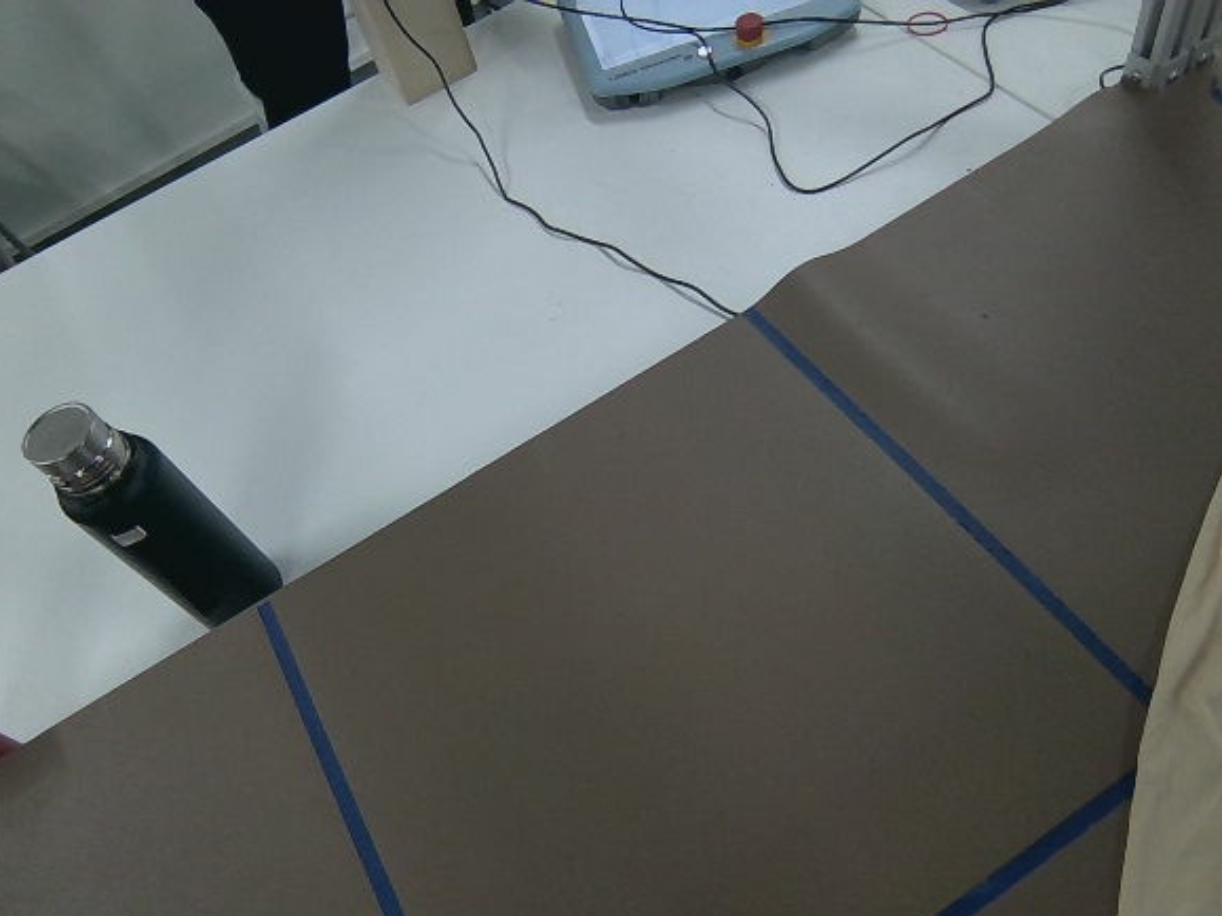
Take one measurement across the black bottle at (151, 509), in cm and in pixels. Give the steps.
Actual span ~ 6.5 cm
Edges: (111, 550), (184, 476)
Apparent span = sqrt((184 - 111)**2 + (550 - 476)**2) = 104 px
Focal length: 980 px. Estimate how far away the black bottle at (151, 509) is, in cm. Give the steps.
Distance from the camera = focal length * actual span / apparent span = 980 * 6.5 / 104 = 61.2 cm
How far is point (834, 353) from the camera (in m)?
0.685
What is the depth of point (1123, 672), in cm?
53.1
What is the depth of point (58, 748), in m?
0.632
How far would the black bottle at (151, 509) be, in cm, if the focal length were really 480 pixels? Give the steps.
Distance from the camera = focal length * actual span / apparent span = 480 * 6.5 / 104 = 30.0 cm
